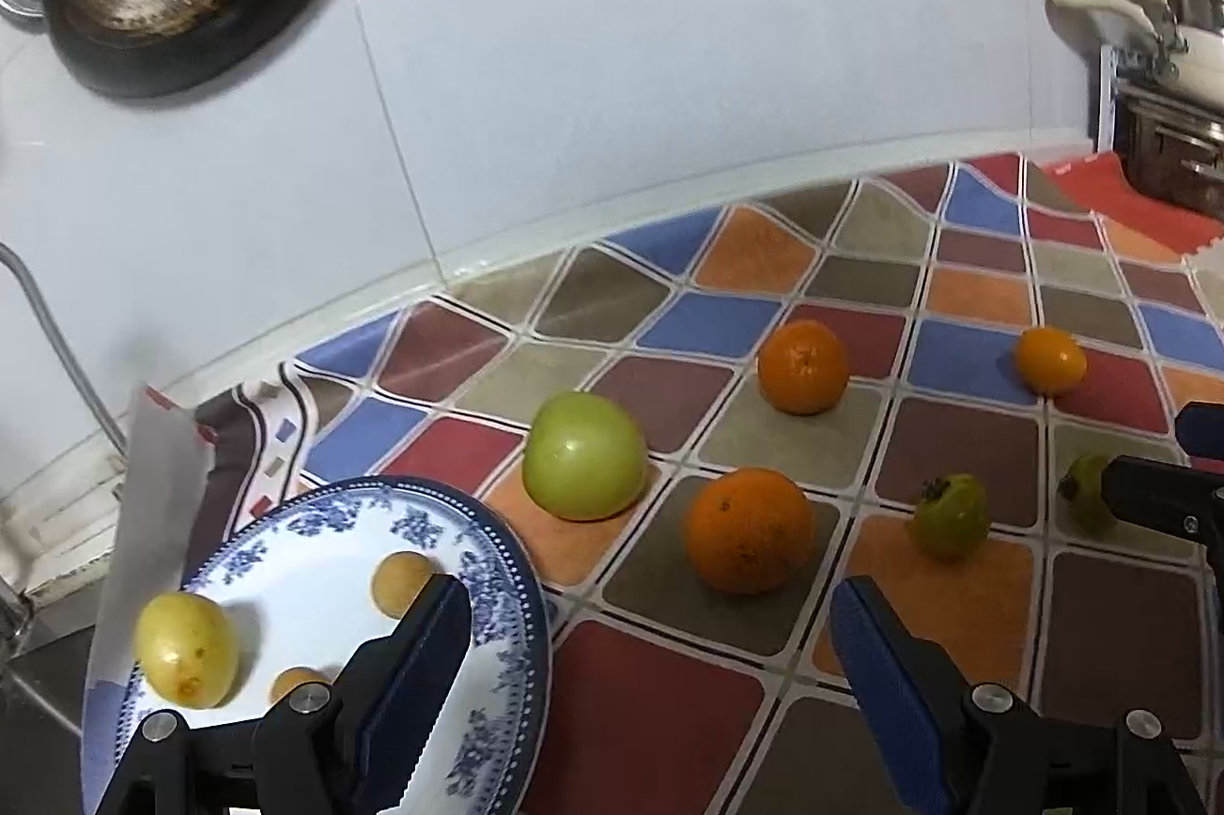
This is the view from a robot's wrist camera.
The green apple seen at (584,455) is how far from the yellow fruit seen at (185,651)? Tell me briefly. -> approx 0.177 m
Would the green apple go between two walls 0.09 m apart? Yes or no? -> yes
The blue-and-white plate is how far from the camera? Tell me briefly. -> Roughly 0.177 m.
